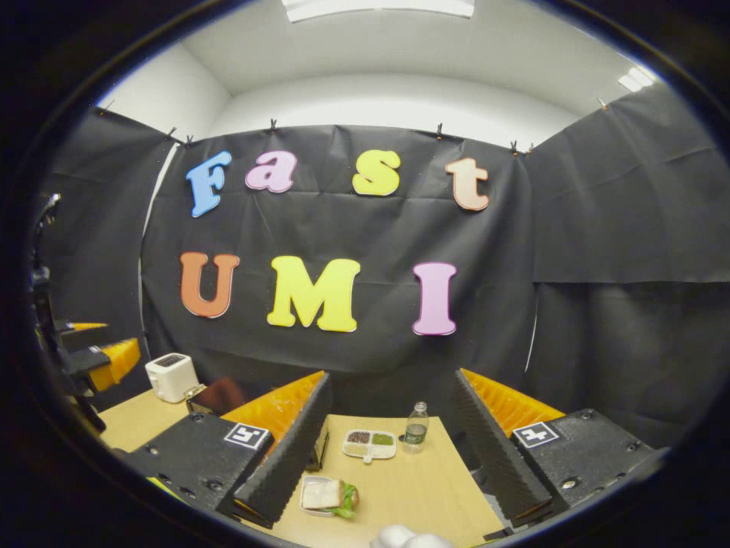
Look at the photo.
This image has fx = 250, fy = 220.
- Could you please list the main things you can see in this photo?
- I can see colourful letters on a black curtain, gripper jaws, a wooden table surface, a bottle, a compartment tray, a sandwich and a white toaster.
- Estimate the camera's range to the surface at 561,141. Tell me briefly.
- The surface at 561,141 sits about 62.9 cm away.
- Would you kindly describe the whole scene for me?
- This is a fisheye view from a gripper with black and orange jaws, looking over a light wooden tabletop with some food items on it. Behind it hang black curtains decorated with colourful letters. A pale ceiling with lights is visible above.
